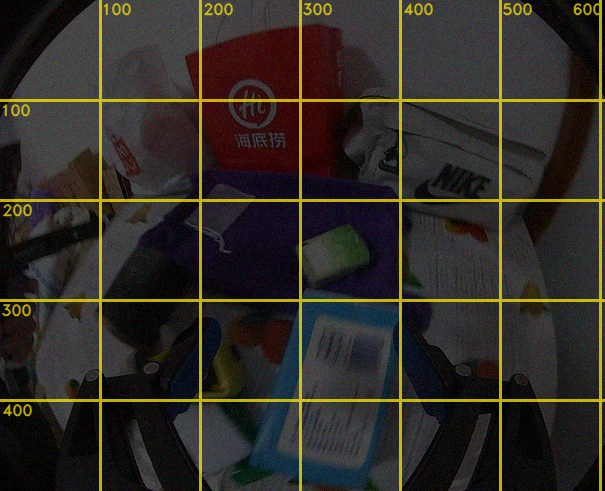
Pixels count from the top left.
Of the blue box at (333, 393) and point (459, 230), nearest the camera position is the blue box at (333, 393).
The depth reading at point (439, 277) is 26.7 cm.
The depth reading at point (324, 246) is 26.6 cm.
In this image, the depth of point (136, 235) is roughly 36.4 cm.
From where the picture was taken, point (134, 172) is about 34.8 cm away.
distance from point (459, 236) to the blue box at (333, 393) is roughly 29.9 cm
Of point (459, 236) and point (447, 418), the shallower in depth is point (447, 418).
